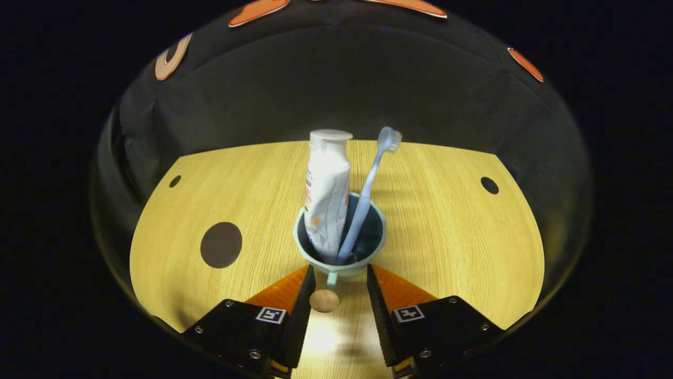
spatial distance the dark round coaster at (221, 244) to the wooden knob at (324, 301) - 0.213 meters
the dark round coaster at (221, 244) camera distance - 0.207 meters
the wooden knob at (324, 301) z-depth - 0.087 meters
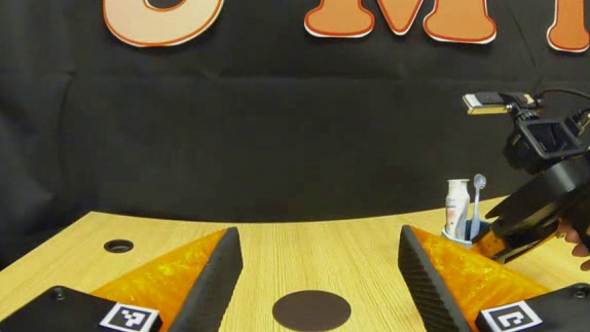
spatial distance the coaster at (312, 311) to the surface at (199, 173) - 0.371 meters
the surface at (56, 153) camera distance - 0.610 meters
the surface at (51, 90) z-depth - 0.567 meters
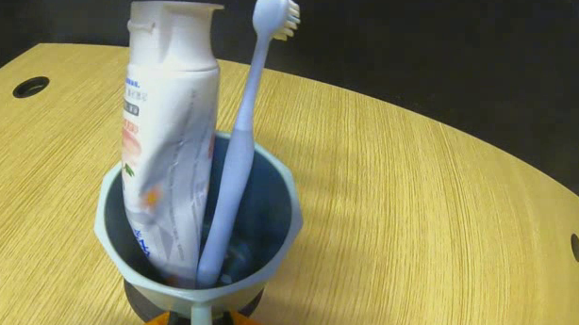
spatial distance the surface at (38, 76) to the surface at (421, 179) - 0.512 meters
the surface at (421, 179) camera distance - 0.301 meters
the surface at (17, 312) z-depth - 0.119 meters
